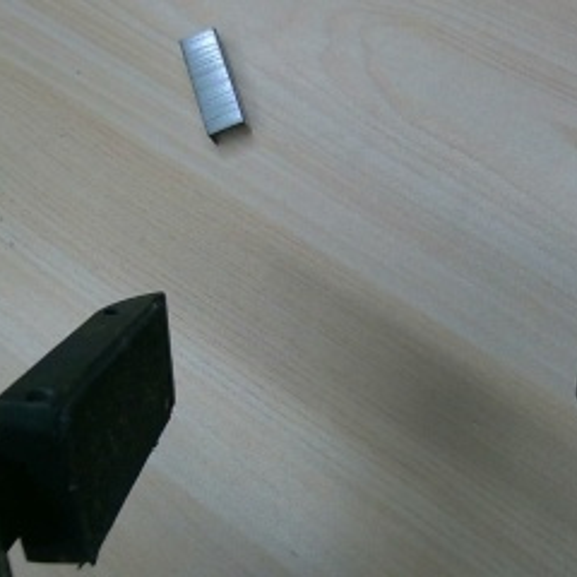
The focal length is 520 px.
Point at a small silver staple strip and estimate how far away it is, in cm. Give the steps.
Pixel: (215, 80)
Edge pixels: (192, 91), (231, 78)
Span in pixels = sqrt((231 - 192)^2 + (91 - 78)^2) = 41 px
True span: about 1.3 cm
Depth = focal length * true span / span in pixels = 520 * 1.3 / 41 = 16.5 cm
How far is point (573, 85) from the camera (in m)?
0.155
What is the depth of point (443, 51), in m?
0.162
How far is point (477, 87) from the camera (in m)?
0.159
